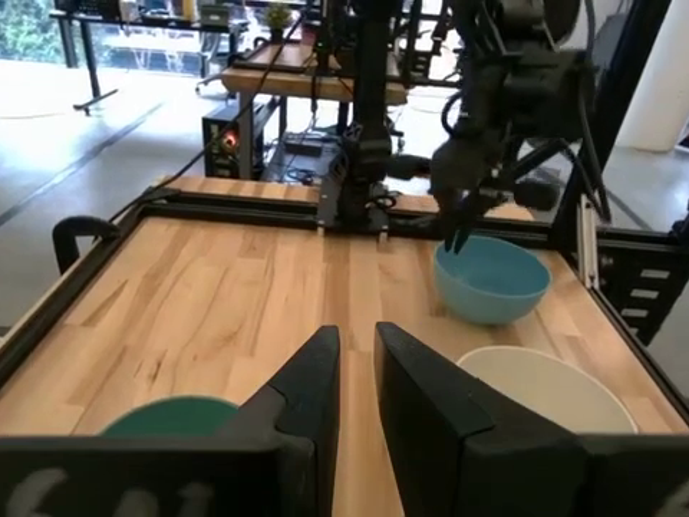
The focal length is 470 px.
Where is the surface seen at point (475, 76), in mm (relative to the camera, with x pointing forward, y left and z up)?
(485, -133, 185)

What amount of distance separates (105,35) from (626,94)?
4.497 m

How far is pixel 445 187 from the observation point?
1.625 feet

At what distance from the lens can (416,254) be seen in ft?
2.557

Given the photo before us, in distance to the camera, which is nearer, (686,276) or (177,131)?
(686,276)

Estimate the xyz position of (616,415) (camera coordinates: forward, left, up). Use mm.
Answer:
(416, -235, -136)

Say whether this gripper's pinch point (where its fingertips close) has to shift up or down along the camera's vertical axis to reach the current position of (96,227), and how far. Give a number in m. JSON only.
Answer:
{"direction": "up", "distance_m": 0.067}

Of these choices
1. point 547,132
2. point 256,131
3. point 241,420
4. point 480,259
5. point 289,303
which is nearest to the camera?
point 241,420

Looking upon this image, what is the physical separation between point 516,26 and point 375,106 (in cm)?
26.4

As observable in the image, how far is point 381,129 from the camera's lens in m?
0.717

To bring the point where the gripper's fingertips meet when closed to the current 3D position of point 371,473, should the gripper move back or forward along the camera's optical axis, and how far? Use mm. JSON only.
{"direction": "forward", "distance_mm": 317}

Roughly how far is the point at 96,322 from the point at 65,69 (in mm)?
4830

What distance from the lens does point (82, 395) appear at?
0.456m

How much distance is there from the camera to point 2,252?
1946 millimetres

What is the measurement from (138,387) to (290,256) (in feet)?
1.054

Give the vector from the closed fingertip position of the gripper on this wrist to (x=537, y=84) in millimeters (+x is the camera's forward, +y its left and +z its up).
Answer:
(336, -176, 183)

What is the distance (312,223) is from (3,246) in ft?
6.191

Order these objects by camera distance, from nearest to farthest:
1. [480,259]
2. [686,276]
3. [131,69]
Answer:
[480,259] → [686,276] → [131,69]

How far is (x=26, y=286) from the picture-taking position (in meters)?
1.769

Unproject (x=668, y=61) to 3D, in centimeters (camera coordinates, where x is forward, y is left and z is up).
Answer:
(394.1, -260.8, 159.8)

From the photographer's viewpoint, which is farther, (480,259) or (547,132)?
(480,259)

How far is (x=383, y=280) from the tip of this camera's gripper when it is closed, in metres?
0.593

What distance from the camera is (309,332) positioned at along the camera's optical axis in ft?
1.907

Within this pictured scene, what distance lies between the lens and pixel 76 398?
0.452 m

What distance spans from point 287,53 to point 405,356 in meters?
2.466

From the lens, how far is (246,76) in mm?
1836

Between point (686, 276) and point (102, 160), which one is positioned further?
point (102, 160)
